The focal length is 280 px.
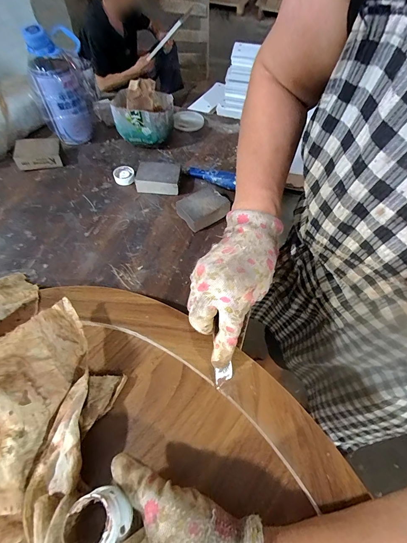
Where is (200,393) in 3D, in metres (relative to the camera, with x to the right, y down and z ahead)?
(-0.002, 0.122, 0.278)

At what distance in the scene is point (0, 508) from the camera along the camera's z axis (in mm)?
197

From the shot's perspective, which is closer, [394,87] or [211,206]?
[394,87]

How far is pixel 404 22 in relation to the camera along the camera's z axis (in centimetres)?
15.3

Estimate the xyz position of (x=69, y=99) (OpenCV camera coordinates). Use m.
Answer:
(-0.220, -0.284, 0.454)

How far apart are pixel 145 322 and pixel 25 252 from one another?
0.21 m

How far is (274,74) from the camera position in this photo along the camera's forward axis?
0.30 metres

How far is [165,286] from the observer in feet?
1.18

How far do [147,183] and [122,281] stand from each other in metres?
0.17

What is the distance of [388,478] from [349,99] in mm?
1185

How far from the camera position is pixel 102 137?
0.52m

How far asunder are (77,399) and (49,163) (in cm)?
40.5

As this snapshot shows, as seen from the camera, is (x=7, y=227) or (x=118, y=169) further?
(x=118, y=169)

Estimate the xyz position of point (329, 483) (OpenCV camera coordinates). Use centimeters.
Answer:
(10.5, 17.6, 23.1)

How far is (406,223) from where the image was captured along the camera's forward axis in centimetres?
19.6

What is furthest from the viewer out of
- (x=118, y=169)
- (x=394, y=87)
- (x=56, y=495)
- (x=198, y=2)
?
(x=198, y=2)

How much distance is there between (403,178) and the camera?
186mm

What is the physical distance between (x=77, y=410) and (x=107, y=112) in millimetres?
521

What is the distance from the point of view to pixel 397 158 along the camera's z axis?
183mm

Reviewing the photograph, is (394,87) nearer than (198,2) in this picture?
Yes

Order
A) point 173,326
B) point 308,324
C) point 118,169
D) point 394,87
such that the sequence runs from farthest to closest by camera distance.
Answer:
point 308,324, point 118,169, point 173,326, point 394,87

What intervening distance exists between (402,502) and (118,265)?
355 mm

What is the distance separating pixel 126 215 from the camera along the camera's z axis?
1.394ft
